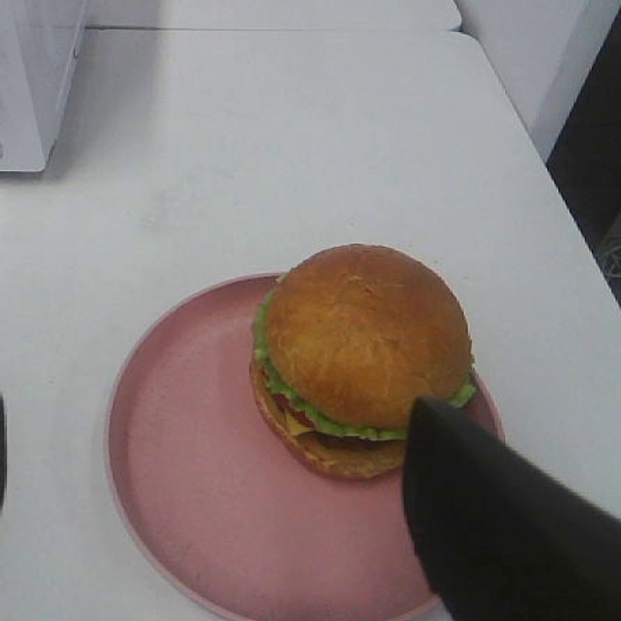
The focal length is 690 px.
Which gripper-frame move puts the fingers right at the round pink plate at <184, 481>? 1.0cm to the left, 16.4cm down, 19.8cm forward
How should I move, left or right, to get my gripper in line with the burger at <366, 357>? right
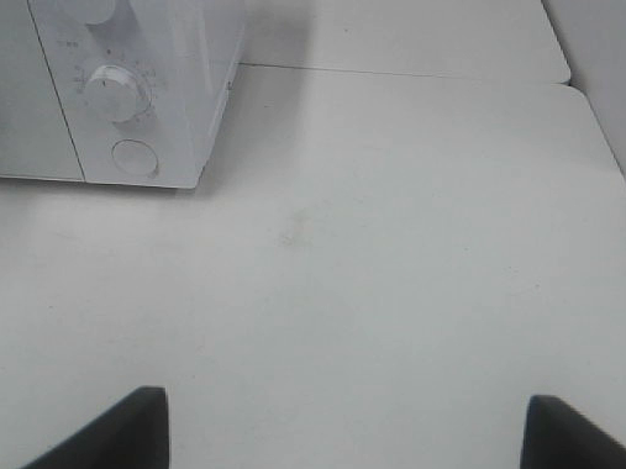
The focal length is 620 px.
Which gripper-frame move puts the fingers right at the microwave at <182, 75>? 11.8cm to the left, 4.6cm up, 37.8cm forward
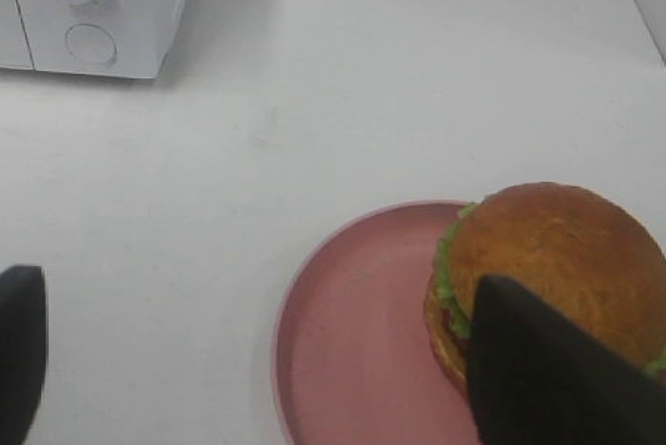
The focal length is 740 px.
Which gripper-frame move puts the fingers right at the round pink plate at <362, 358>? 5.6cm to the right, 18.4cm down, 22.5cm forward
